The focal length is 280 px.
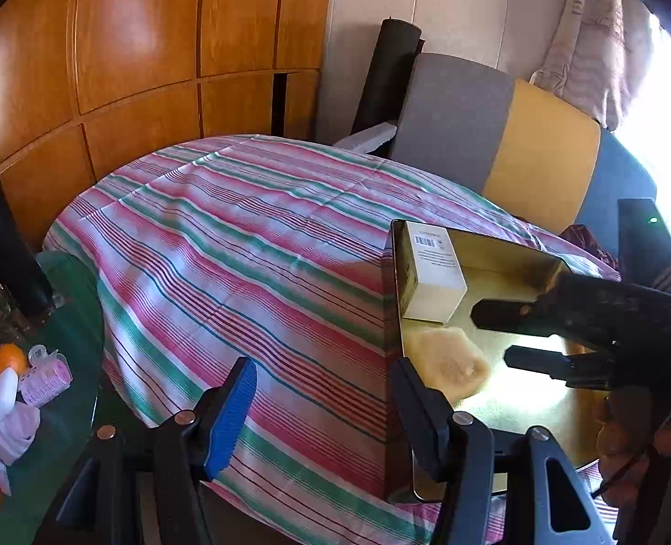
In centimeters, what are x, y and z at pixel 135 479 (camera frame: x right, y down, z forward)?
(-5.7, 6.0, 5.0)

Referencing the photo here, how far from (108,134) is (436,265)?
30.01 inches

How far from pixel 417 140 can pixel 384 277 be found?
0.85 m

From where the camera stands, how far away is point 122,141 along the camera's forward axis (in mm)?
518

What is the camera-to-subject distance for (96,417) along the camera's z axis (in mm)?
159

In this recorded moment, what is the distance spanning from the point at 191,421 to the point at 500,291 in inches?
14.10

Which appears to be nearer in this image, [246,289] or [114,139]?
[246,289]

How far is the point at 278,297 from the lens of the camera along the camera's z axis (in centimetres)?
27.7

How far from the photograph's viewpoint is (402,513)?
140 millimetres

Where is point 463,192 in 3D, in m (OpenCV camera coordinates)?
(0.250, -0.157, 0.499)

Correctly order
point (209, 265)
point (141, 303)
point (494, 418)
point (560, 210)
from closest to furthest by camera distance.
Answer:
1. point (494, 418)
2. point (141, 303)
3. point (209, 265)
4. point (560, 210)

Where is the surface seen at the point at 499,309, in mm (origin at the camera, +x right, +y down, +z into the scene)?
(100, 22, 152)

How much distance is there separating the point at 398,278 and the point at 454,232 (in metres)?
0.11

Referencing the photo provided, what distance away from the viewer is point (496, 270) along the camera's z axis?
0.34 m

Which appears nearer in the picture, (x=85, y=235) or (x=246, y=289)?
(x=246, y=289)

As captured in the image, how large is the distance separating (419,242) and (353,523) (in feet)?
0.85

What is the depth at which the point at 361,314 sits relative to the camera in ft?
0.90

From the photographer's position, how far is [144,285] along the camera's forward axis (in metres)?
0.26

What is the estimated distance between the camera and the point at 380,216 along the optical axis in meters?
0.41

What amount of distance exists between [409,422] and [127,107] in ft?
2.71

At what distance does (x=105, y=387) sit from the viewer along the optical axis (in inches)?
7.11

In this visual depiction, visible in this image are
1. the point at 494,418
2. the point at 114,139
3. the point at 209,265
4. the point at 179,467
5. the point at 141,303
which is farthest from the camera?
the point at 114,139

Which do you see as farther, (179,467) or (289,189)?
(289,189)
